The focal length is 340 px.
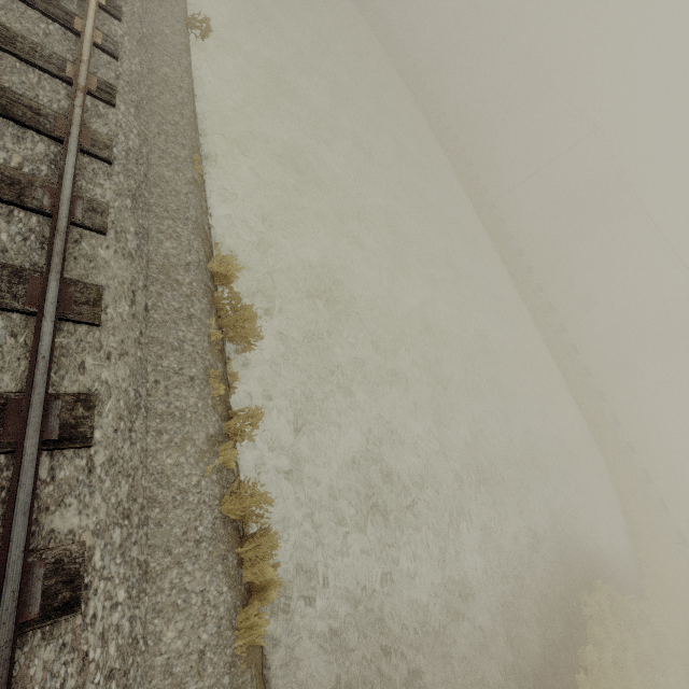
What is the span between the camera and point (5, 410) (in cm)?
313

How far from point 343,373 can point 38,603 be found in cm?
638

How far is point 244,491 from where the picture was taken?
14.6 feet

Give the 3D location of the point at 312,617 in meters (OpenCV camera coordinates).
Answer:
(-0.47, 4.06, 5.12)

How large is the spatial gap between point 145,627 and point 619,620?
591 inches

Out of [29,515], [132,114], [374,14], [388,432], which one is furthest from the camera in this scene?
[374,14]

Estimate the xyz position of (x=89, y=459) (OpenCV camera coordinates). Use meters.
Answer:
(-2.54, 1.14, 3.43)

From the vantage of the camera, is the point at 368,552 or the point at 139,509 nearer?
the point at 139,509

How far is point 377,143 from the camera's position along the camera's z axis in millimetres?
20531

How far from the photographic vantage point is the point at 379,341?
10.4 m

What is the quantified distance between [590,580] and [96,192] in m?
17.8

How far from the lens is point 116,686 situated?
9.54 ft

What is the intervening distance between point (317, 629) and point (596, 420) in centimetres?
2622

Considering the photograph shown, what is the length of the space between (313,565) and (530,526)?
8.83 metres

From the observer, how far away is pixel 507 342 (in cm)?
2000

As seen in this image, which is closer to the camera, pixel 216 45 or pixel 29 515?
pixel 29 515

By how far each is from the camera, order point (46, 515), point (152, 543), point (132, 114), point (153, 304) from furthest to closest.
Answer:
point (132, 114)
point (153, 304)
point (152, 543)
point (46, 515)

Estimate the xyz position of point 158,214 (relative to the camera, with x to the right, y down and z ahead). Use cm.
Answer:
(-301, -210, 559)

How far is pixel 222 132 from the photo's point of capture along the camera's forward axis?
9.95 metres

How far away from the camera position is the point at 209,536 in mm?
4004

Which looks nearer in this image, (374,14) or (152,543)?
(152,543)

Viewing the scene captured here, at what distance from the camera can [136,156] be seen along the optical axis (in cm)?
568
